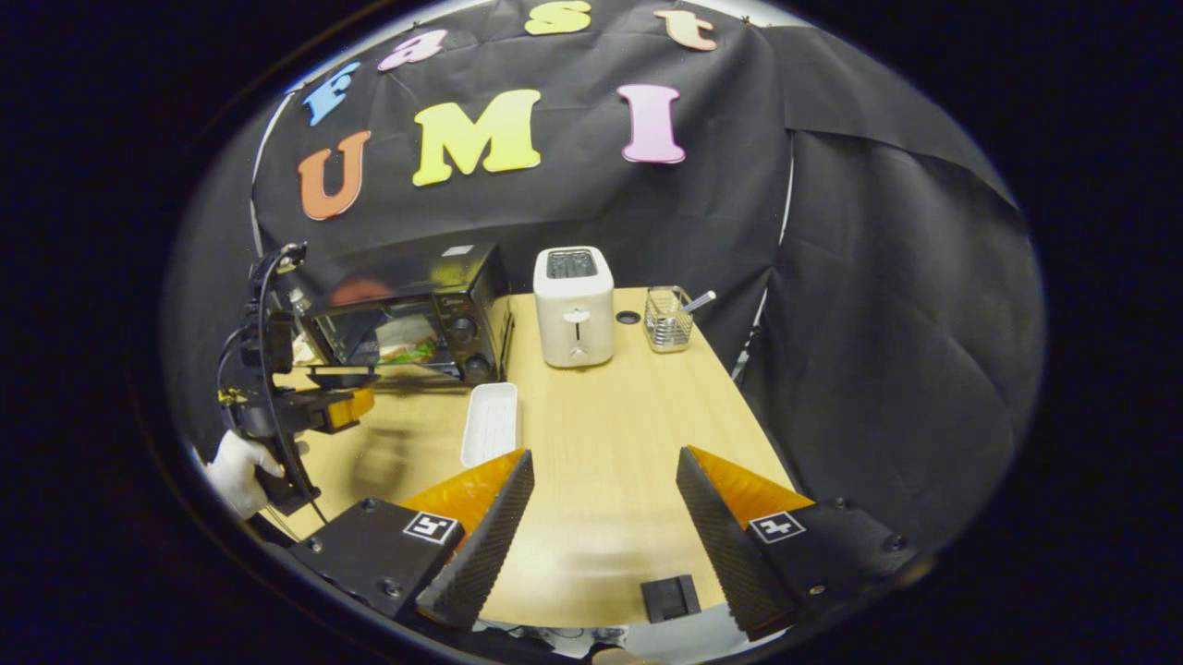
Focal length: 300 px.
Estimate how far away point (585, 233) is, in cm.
74.1
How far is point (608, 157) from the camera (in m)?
0.616
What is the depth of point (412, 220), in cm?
66.8
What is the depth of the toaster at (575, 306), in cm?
45.6
